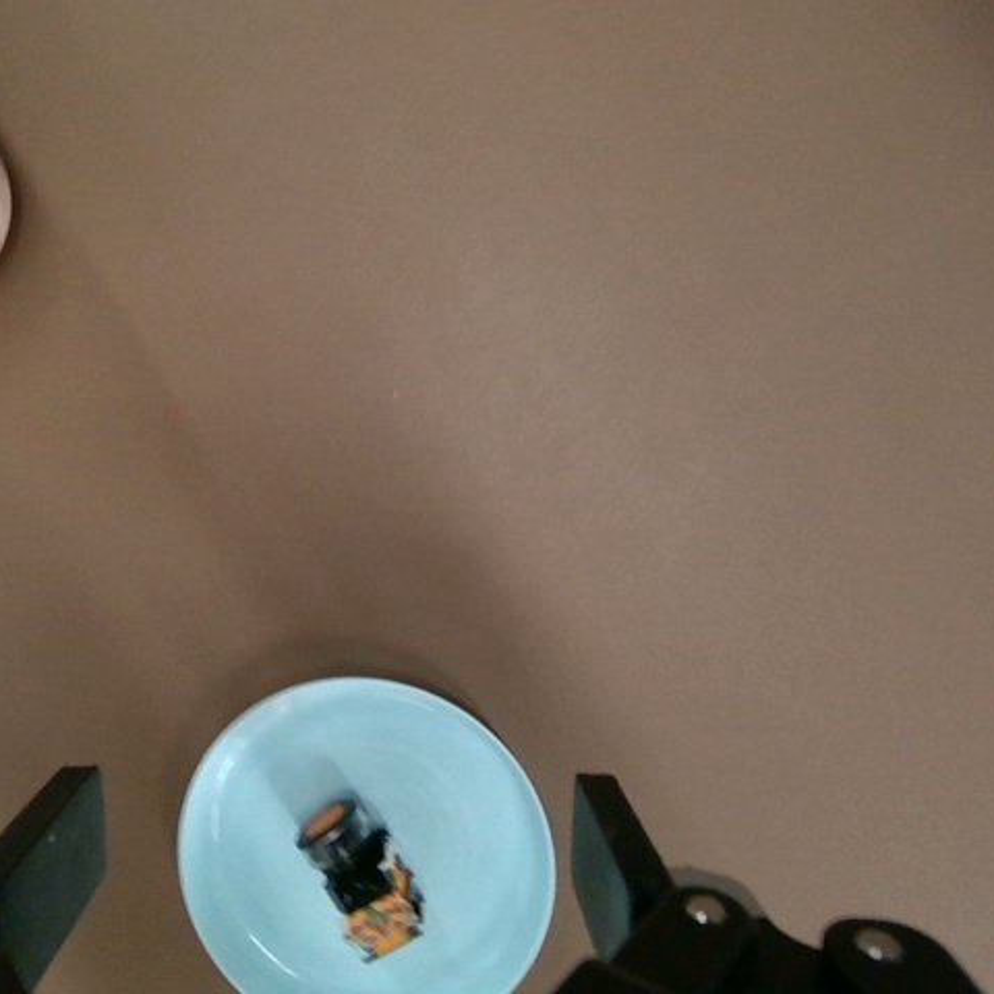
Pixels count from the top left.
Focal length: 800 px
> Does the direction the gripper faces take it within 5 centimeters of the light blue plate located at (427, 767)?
No
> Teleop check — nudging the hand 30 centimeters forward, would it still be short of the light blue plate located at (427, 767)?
No
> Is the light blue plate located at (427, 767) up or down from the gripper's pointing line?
Down
